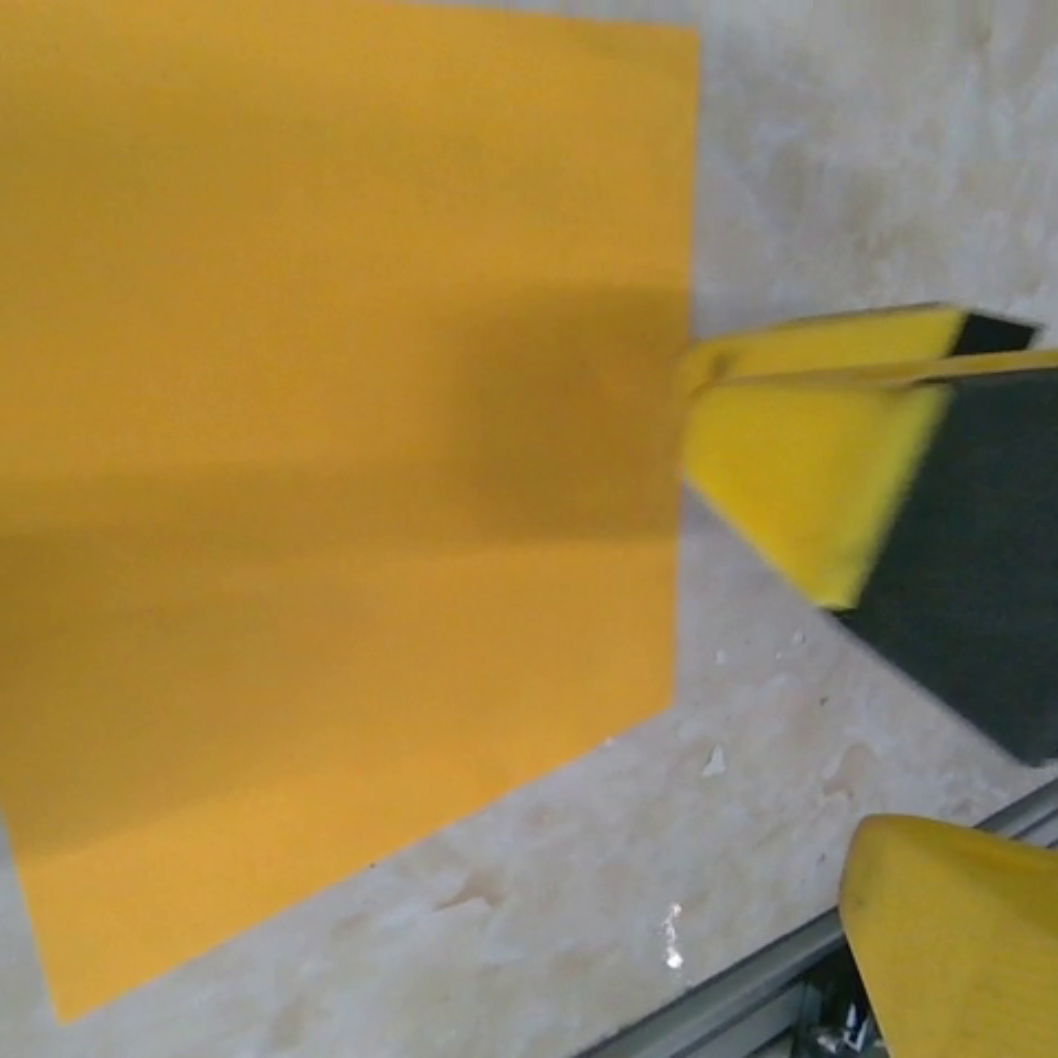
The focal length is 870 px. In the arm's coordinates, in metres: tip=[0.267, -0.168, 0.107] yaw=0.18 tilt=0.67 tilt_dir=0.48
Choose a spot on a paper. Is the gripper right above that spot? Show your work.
Paper: pixel (278, 309)
Where the gripper would land: (112, 608)
Gap right in the picture ≈ 0.038 m
Gap up in the picture ≈ 0.056 m
Picture right, in the arm's axes = (cos(yaw), sin(yaw)) = (cos(0.18), sin(0.18)) = (0.984, 0.179)
Picture up, in the arm's axes = (-sin(yaw), cos(yaw)) = (-0.179, 0.984)
Move = gap right · picture right + gap up · picture up = 0.038 · (0.984, 0.179) + 0.056 · (-0.179, 0.984) = (0.027, 0.062) m
New position = tip + move = (0.267, -0.168) + (0.027, 0.062) = (0.294, -0.106) m
Length of the move = √(0.027² + 0.062²) = 0.068 m
Lined up (within 0.02 m)? 0.068 ≥ 0.02, so no
